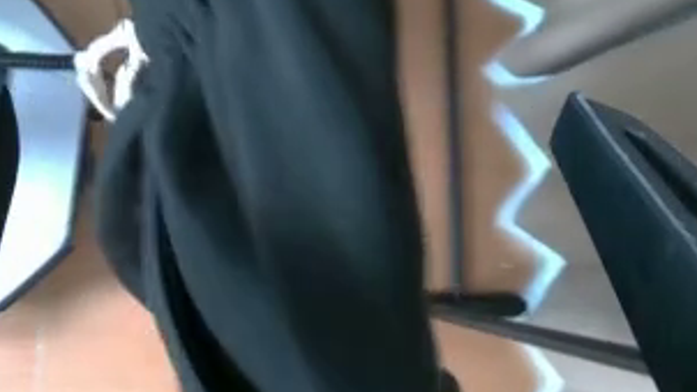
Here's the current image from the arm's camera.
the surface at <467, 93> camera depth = 132.5 centimeters
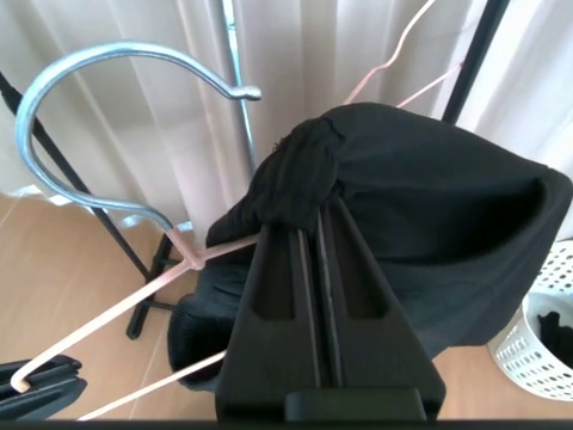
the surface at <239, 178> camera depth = 105.1 centimeters
